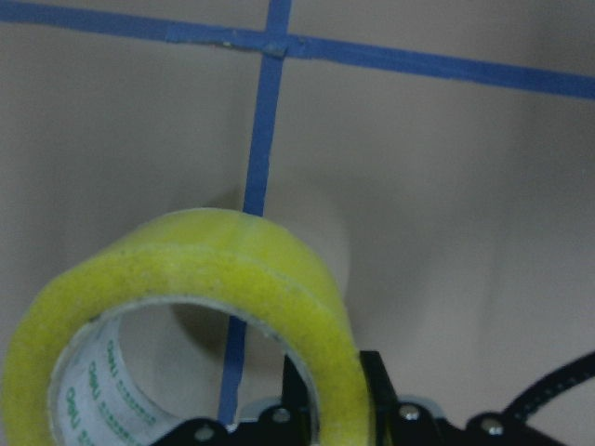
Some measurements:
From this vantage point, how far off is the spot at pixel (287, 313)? The spot at pixel (287, 313) sits about 12.3 cm away.
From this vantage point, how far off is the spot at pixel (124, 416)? The spot at pixel (124, 416) sits about 16.4 cm away.
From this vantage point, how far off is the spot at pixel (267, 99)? The spot at pixel (267, 99) sits about 20.1 cm away.
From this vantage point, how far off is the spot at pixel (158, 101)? The spot at pixel (158, 101) sits about 20.3 cm away.
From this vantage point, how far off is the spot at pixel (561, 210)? The spot at pixel (561, 210) sits about 20.6 cm away.
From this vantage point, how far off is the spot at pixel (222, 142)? The spot at pixel (222, 142) sits about 20.4 cm away.
